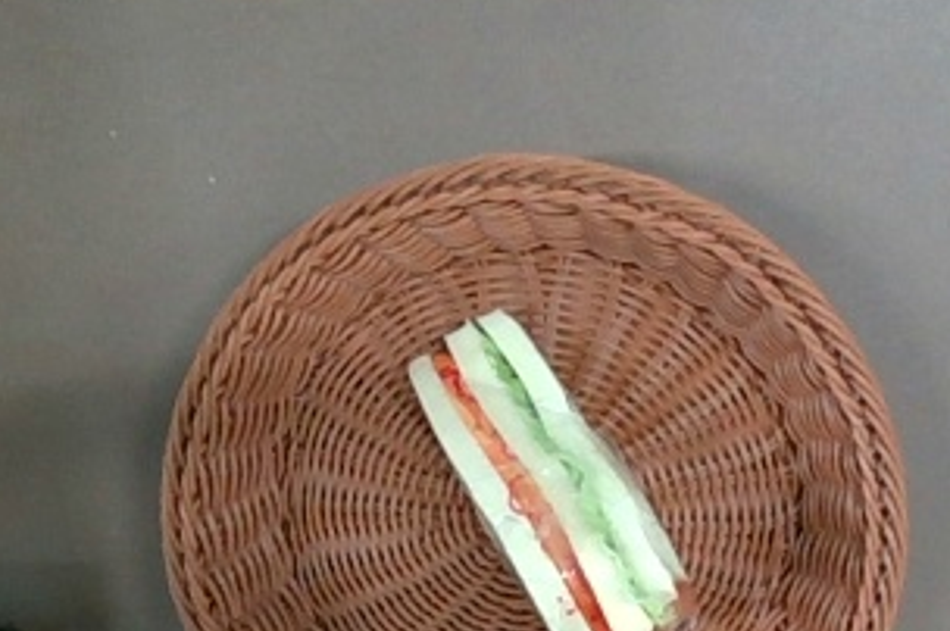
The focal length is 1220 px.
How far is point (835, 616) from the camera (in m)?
0.489
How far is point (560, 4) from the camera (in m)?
0.477
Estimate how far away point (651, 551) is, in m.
0.417
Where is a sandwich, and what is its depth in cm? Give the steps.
Pixel: (573, 523)
Opposite edges: (495, 534), (619, 461)
Size in pixels = √((619 − 495)² + (534 − 461)²) = 144 px
Actual size ≈ 5.1 cm
Distance = focal length × actual size / size in pixels = 1220 × 5.1 / 144 = 43.2 cm
